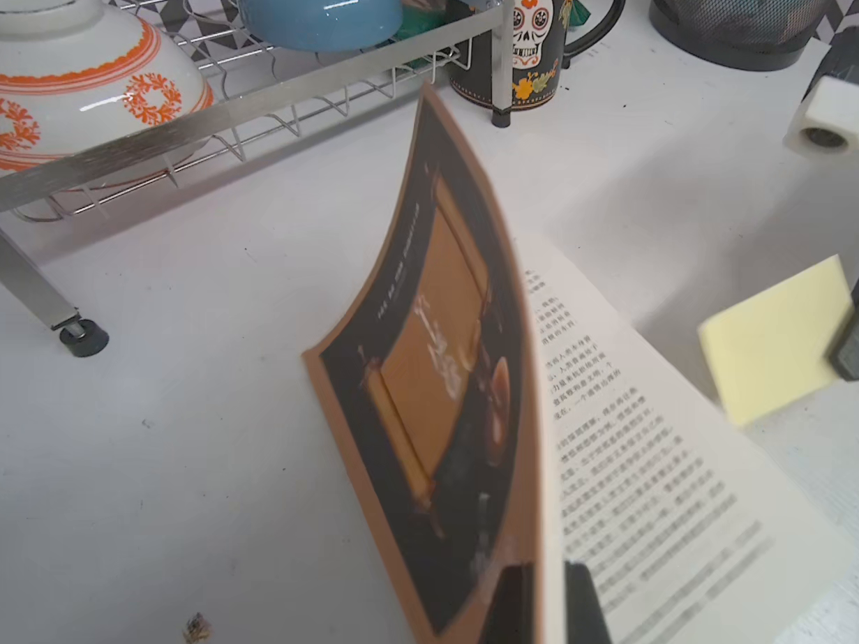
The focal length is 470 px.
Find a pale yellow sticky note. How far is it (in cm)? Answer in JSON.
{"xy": [772, 339], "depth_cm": 21.5}
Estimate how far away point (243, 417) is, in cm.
23.2
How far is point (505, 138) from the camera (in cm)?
37.9
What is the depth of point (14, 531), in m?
0.197
